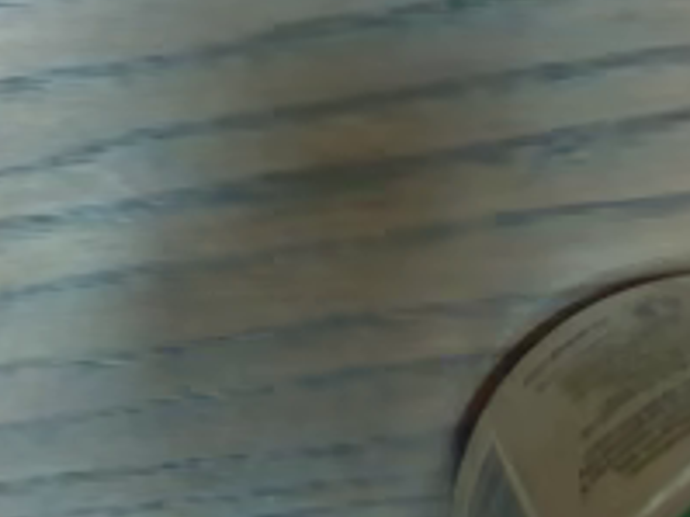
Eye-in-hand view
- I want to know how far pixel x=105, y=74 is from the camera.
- 5.6 in
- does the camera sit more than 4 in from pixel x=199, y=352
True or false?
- true
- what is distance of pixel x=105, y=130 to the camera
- 5.7 in
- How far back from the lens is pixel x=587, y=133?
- 5.8 in
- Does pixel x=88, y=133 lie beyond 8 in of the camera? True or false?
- false
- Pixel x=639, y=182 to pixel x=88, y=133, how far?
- 2.8 in
